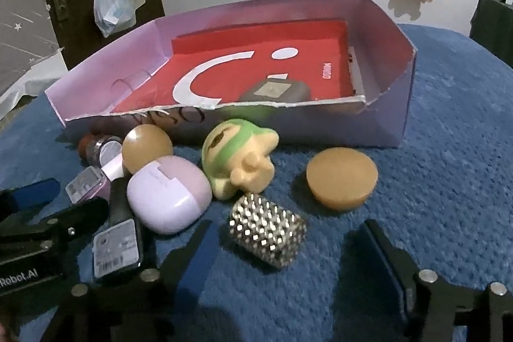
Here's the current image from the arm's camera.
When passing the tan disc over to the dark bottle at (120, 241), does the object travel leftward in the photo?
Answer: yes
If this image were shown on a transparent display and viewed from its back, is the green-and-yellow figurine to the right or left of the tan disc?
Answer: right
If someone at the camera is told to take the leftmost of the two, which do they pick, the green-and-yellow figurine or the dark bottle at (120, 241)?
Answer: the dark bottle
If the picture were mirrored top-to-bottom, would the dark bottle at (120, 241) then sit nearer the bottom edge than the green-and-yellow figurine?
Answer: no
